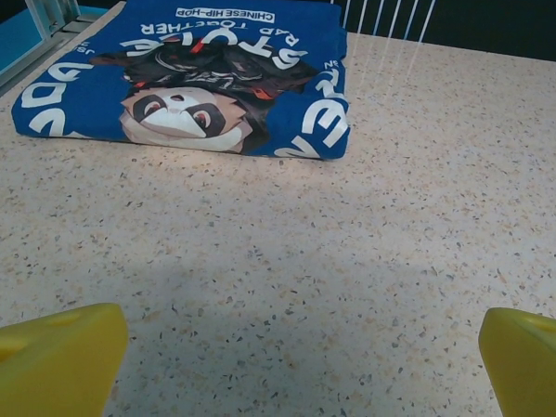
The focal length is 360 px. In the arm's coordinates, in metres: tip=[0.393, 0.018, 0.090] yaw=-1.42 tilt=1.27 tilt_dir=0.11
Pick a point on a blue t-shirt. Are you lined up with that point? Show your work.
Blue t-shirt: pixel (192, 71)
Where the gripper would land, going straight down: (279, 411)
Error right in the image ≈ -0.081 m
Error up in the image ≈ 0.222 m
Image right, in the arm's axes = (cos(yaw), sin(yaw)) = (cos(-1.42), sin(-1.42)) = (0.150, -0.989)
Image up, in the arm's axes = (-sin(yaw), cos(yaw)) = (0.989, 0.150)
Move = error right · image right + error up · image up = -0.081 · (0.150, -0.989) + 0.222 · (0.989, 0.150) = (0.207, 0.113) m
New position = tip + move = (0.393, 0.018) + (0.207, 0.113) = (0.600, 0.131) m
Distance to move = √(0.207² + 0.113²) = 0.236 m
Lined up (within 0.02 m)? 0.236 ≥ 0.02, so no
